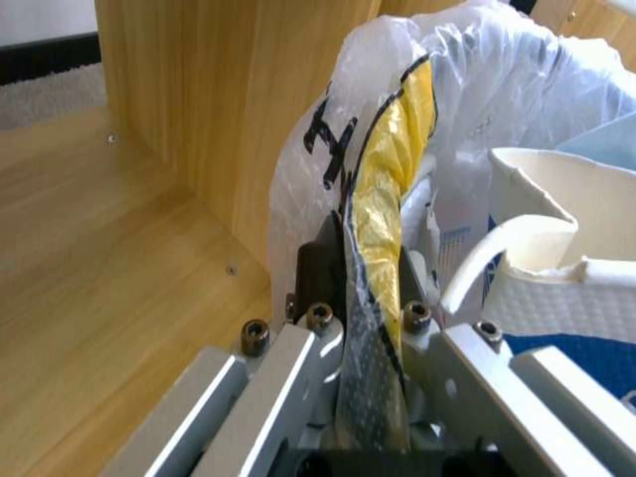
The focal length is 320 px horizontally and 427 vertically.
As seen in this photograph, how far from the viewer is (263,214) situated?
396mm

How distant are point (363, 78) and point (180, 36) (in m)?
0.312

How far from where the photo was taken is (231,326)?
0.374 meters

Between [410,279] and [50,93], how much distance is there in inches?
30.22

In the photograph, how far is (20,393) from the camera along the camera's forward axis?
11.03 inches

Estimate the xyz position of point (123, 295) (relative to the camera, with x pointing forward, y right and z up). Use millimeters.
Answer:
(356, -215, -45)

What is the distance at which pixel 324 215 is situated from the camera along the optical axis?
0.141 meters

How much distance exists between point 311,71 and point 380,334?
23.3 cm

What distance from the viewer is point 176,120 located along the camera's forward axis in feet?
1.391

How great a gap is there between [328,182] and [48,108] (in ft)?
2.255

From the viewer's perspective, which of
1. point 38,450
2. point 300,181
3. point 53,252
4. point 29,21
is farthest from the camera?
point 29,21

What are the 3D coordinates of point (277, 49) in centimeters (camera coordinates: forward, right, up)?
(29.9, -3.7, 13.3)

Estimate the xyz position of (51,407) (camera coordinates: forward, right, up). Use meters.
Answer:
(0.281, -0.233, -0.110)

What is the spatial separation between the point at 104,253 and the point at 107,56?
23.9cm

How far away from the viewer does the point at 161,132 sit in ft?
1.489

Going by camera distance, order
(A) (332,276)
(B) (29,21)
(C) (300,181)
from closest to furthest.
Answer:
(A) (332,276), (C) (300,181), (B) (29,21)

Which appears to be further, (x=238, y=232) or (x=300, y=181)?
(x=238, y=232)

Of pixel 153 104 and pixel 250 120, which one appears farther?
pixel 153 104

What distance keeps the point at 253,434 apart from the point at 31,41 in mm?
833

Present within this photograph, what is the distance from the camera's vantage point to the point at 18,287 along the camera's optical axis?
32.8 centimetres

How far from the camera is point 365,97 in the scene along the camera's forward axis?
0.448 feet

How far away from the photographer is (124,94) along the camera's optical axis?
1.560 ft
